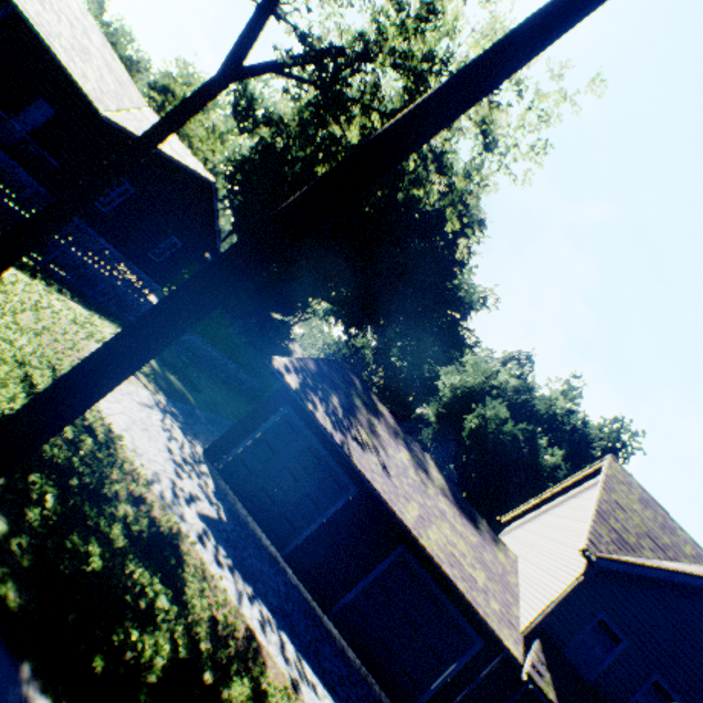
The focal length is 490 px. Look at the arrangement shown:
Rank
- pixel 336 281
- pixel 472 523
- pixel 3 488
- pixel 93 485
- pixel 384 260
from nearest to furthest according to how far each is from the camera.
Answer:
pixel 3 488 → pixel 93 485 → pixel 472 523 → pixel 384 260 → pixel 336 281

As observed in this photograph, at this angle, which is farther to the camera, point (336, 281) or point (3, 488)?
point (336, 281)

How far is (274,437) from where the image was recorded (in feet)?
50.7

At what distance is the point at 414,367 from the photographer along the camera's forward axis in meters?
46.8

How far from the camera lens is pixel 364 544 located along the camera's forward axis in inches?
566

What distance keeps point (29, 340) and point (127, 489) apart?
4.00 m

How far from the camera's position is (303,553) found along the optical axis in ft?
47.4

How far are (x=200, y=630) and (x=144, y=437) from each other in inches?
217

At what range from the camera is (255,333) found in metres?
42.0

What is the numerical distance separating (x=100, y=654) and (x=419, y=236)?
40610mm

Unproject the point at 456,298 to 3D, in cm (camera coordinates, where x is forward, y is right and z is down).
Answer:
(4393, 952, -467)

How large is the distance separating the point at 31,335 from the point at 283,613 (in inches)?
333

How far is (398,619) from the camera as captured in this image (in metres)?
13.9

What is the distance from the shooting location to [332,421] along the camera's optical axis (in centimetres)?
1478

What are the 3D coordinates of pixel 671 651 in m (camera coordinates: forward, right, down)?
(13.07, 8.89, 8.34)

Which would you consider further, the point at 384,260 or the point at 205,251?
the point at 384,260

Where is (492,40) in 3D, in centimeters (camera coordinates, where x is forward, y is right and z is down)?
(1276, 369, -804)

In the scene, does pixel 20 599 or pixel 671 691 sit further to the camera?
pixel 671 691

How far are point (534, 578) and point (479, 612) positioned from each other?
4.42 metres

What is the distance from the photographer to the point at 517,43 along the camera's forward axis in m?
2.80

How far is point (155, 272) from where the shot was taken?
2678 cm

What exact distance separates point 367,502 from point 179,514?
5.96 meters

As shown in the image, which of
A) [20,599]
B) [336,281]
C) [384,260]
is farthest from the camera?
[336,281]
